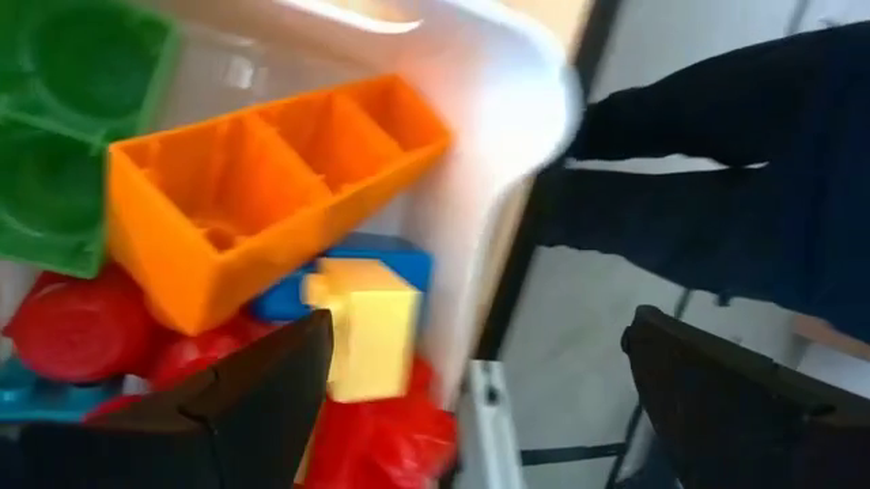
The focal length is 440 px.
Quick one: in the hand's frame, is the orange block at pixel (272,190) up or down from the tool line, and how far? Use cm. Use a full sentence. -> In the gripper frame, the vertical correction needed to align with the orange block at pixel (272,190) is 3.3cm up.
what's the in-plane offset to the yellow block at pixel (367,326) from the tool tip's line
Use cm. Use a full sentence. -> To center the yellow block at pixel (367,326) on the tool axis, the gripper moves 2.9cm to the left and 0.4cm down.
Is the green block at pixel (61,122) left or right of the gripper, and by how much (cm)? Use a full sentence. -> The lateral move that lines the hand up with the green block at pixel (61,122) is 9.3cm to the left.
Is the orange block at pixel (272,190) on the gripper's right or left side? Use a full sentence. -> Relative to the end effector, the orange block at pixel (272,190) falls on the left.
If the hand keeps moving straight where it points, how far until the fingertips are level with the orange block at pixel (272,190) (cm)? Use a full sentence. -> Along where the gripper points, the separation between its tips and the orange block at pixel (272,190) is 0.6cm.
